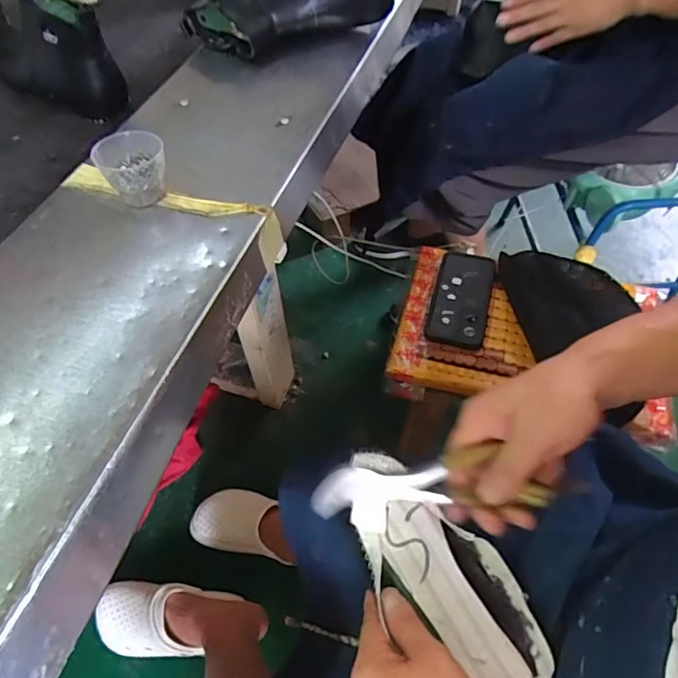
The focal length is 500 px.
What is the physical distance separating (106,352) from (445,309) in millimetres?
454

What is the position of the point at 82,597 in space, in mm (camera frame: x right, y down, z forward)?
(-165, 166, 323)

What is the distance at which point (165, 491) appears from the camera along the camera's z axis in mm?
1060

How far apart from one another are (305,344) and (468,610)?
920 mm

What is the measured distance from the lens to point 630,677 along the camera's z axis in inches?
11.42

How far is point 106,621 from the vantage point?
86.4cm

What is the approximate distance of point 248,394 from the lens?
1.104m

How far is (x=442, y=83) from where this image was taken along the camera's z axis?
0.945 metres

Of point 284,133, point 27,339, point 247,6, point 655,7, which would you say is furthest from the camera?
point 655,7

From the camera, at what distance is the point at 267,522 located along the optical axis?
0.916 m

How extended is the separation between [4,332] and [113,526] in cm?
18.8

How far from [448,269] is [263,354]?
0.379 m

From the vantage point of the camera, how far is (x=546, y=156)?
2.829 ft

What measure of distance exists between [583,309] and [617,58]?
438 millimetres

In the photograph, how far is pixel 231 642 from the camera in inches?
30.18

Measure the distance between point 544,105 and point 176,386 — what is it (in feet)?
2.385

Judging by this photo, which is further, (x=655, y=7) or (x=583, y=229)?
(x=583, y=229)

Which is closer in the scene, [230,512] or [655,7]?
[655,7]

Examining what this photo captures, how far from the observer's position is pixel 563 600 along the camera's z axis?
406mm

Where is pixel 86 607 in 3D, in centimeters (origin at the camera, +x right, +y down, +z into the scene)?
(-16.3, 17.4, 32.5)

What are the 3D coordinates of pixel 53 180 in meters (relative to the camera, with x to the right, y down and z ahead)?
(-0.344, -0.191, 0.604)

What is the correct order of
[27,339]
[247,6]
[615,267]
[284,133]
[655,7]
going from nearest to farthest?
[27,339], [284,133], [247,6], [655,7], [615,267]

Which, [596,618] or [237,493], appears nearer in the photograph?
[596,618]
